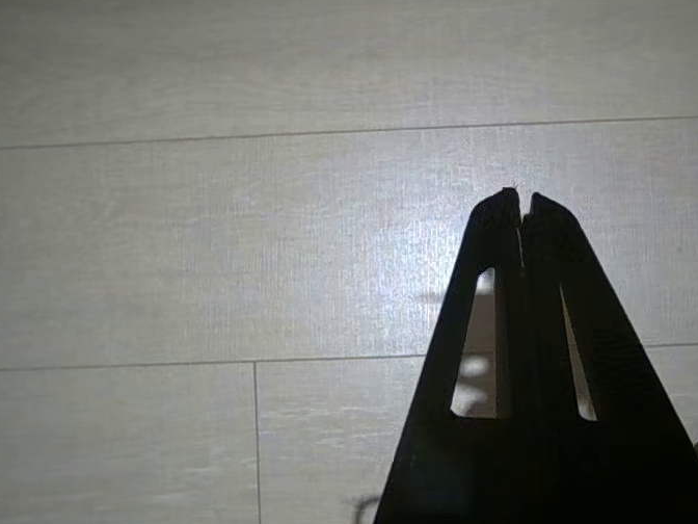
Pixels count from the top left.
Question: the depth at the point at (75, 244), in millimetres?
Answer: Approx. 648 millimetres

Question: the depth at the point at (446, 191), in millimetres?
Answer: Approx. 586 millimetres

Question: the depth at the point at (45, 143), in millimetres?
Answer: Approx. 655 millimetres

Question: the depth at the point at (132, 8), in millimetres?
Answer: Approx. 641 millimetres

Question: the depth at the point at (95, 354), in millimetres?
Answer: Approx. 643 millimetres

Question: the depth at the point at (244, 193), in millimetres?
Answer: Approx. 619 millimetres

